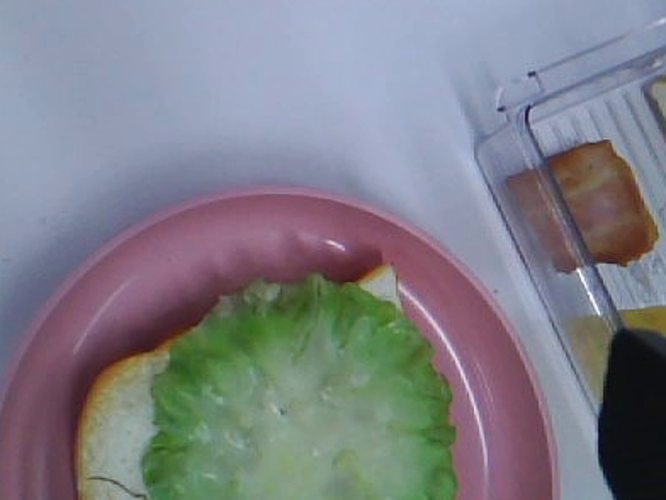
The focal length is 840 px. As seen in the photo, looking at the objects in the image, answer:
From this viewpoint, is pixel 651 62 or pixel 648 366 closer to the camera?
pixel 648 366

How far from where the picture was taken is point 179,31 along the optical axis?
0.34 metres

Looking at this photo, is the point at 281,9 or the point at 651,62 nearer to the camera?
the point at 281,9

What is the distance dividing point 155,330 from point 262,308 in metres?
0.04

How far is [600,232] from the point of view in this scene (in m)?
0.32

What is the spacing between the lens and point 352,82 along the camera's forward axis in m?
0.36

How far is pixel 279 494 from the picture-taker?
0.30 metres

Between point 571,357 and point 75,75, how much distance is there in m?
0.24

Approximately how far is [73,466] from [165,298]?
66mm

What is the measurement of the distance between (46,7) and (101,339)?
0.429ft

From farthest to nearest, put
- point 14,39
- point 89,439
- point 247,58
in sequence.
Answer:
point 247,58
point 14,39
point 89,439

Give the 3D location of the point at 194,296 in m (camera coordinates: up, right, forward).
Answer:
(-0.018, -0.053, 0.320)

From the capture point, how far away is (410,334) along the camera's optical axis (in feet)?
1.06

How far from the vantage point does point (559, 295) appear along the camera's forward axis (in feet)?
1.20

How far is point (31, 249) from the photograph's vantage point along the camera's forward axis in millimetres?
310

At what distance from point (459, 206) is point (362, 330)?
85 mm

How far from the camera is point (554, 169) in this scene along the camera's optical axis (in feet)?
1.08

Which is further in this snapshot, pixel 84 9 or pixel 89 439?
pixel 84 9

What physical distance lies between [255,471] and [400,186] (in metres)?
0.13

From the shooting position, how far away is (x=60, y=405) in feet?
0.98

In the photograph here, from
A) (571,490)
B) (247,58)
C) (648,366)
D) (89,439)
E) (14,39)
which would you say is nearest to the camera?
(648,366)

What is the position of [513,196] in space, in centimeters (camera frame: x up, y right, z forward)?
(2.3, 7.6, 35.9)

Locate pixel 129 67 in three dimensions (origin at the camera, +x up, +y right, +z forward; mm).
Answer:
(73, -81, 327)
